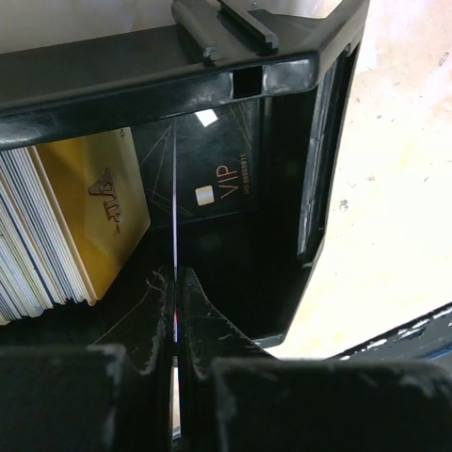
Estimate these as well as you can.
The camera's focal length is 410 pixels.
the black VIP card at 218,131 depth along approach from the fingertips: 70mm
the black VIP card at 218,131 sideways correction: right by 19mm
